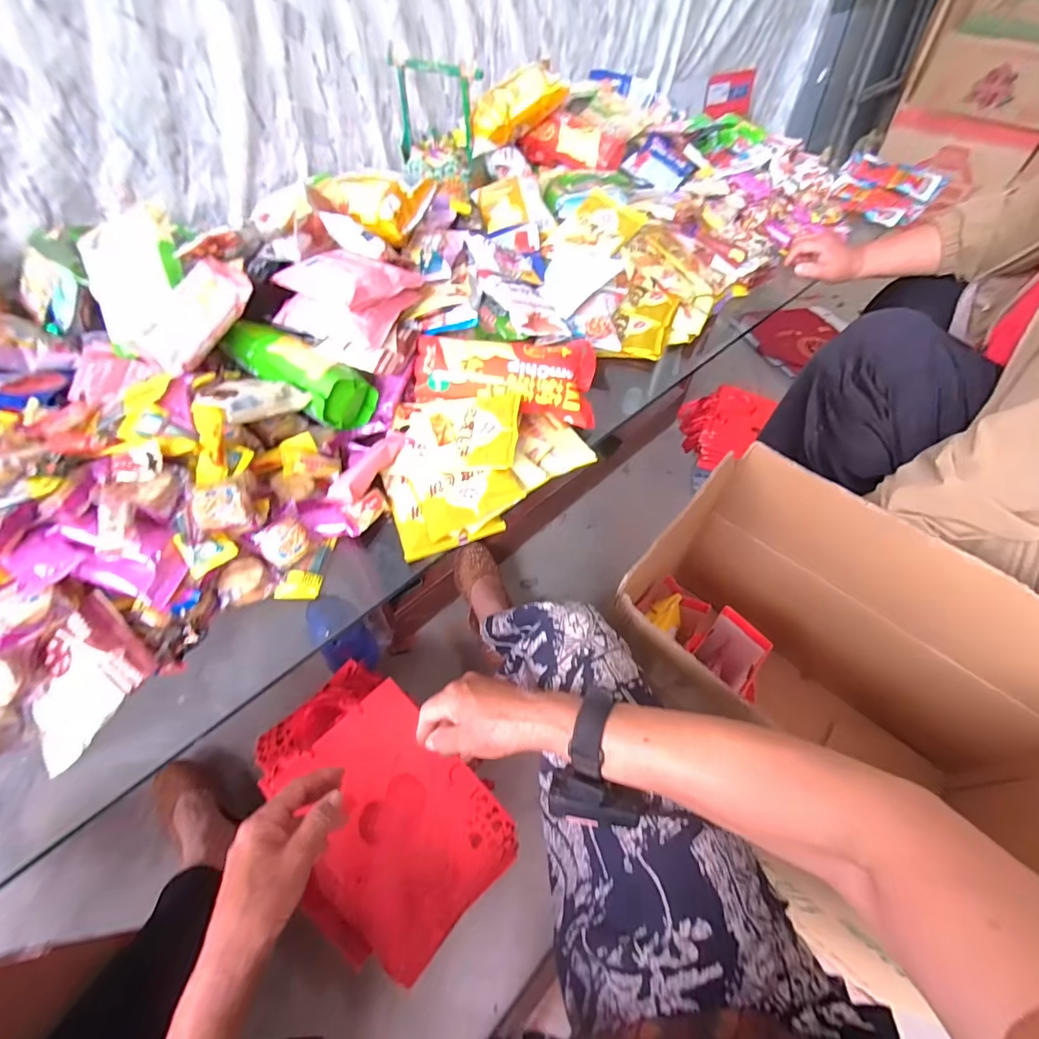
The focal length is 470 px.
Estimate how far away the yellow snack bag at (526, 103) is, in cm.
83.9
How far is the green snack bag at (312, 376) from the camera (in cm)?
54.6
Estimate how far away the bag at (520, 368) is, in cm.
55.7
